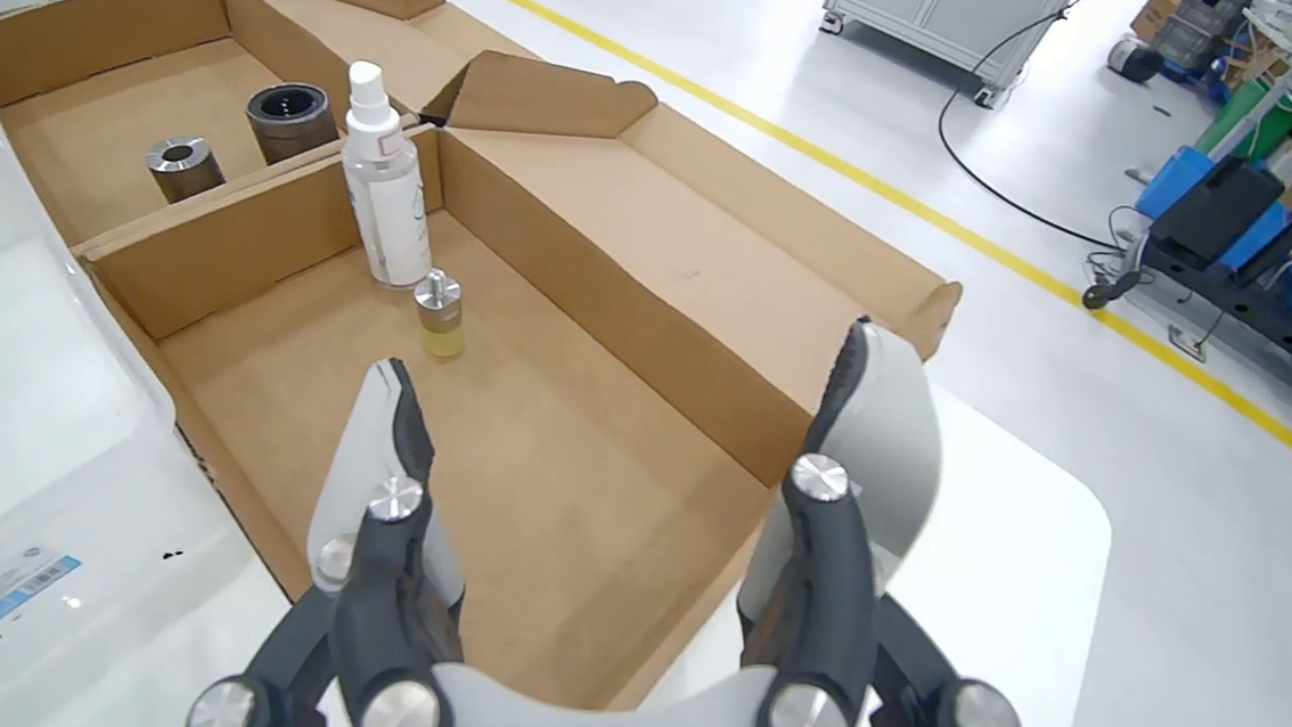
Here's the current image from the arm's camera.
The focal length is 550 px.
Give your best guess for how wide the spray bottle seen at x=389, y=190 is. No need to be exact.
4 cm
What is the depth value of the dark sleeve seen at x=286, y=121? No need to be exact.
34 cm
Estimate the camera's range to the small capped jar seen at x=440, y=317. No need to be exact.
31 cm
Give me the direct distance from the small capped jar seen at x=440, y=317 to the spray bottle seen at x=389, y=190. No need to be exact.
8 cm
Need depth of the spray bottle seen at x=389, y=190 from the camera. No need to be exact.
30 cm
